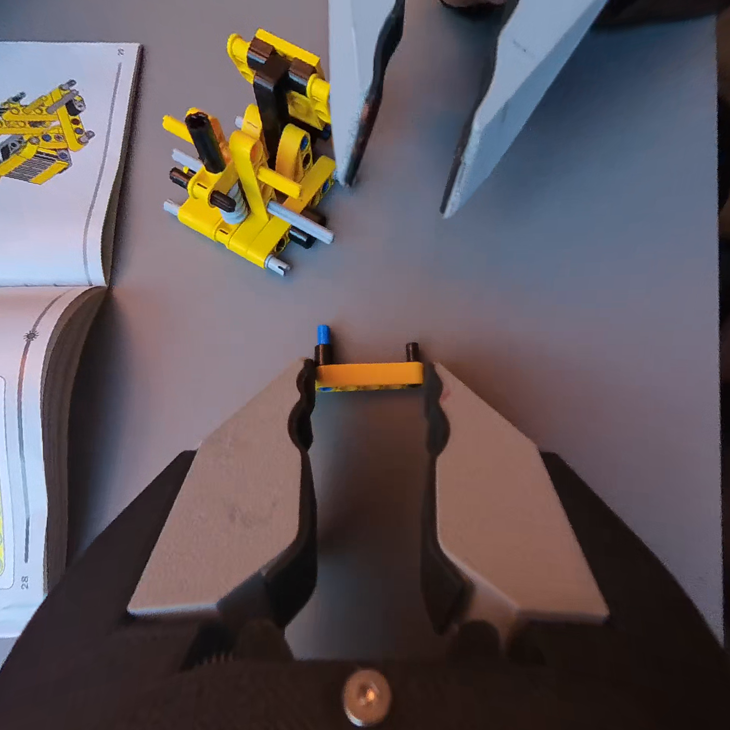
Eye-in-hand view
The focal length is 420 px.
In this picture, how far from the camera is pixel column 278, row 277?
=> 6.7 in
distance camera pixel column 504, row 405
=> 6.0 in
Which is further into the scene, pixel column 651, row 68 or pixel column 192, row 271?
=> pixel column 651, row 68
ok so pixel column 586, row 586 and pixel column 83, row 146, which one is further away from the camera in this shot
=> pixel column 83, row 146
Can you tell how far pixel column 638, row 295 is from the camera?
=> 6.7 in
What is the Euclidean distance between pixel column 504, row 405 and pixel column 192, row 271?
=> 5.1 in
